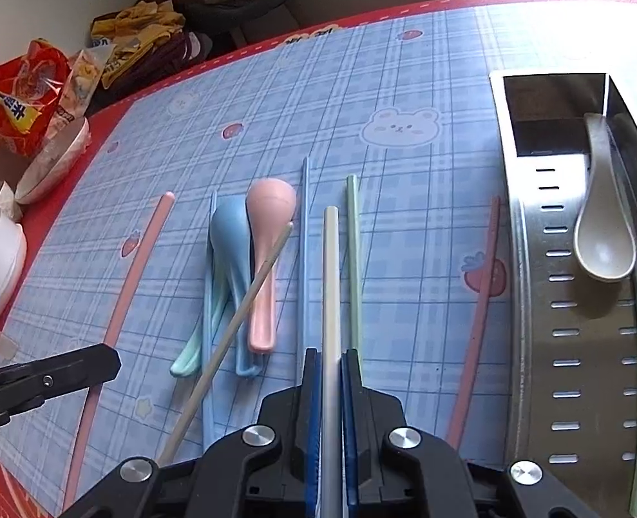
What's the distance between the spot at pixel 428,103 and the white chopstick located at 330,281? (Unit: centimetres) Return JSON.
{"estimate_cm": 22.7}
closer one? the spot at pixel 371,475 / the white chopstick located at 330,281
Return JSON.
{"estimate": "spot at pixel 371,475"}
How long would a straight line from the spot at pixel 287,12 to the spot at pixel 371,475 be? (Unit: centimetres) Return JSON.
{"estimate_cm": 127.9}
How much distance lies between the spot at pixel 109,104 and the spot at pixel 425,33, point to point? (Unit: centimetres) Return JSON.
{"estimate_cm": 72.7}
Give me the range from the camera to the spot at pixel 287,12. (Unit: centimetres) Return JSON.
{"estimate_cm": 105.7}
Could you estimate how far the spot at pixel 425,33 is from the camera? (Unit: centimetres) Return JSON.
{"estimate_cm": 37.6}
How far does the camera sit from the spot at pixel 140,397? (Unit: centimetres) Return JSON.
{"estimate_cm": 25.4}
